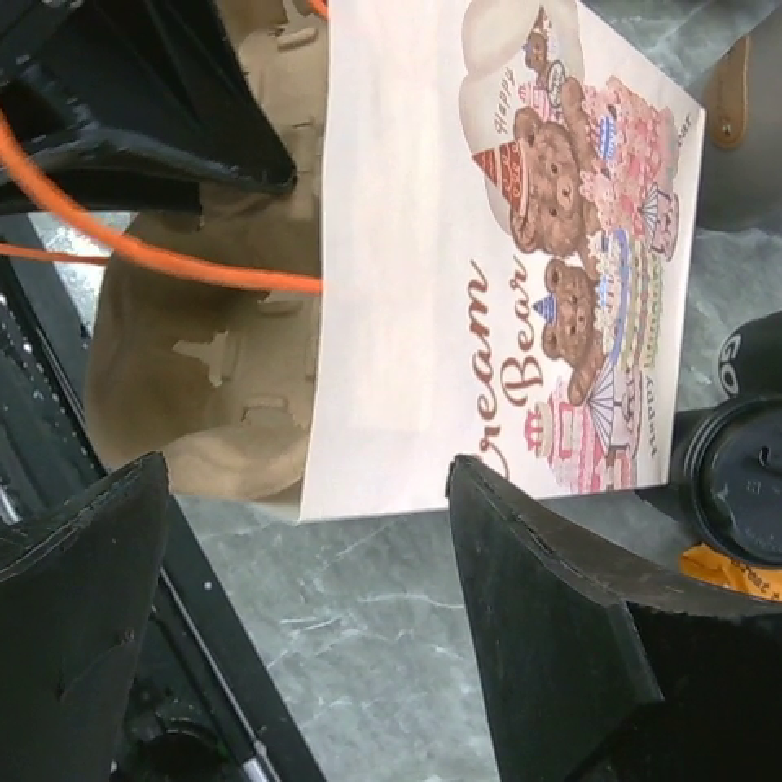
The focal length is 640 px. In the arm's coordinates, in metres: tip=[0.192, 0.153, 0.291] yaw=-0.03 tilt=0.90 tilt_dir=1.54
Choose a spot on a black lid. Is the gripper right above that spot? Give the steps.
Black lid: pixel (766, 487)
Where the gripper would land: (312, 460)
Error right in the image ≈ 0.218 m
Error up in the image ≈ -0.027 m
Image right, in the arm's axes = (cos(yaw), sin(yaw)) = (cos(-0.03), sin(-0.03)) = (1.000, -0.030)
Image up, in the arm's axes = (-sin(yaw), cos(yaw)) = (0.030, 1.000)
Move = error right × image right + error up × image up = 0.218 × (1.000, -0.030) + (-0.027) × (0.030, 1.000) = (0.217, -0.034) m
Target = tip + move = (0.192, 0.153) + (0.217, -0.034) = (0.409, 0.119) m
Distance to move = √(0.217² + (-0.034)²) = 0.220 m
Lined up (within 0.02 m)? 0.220 ≥ 0.02, so no
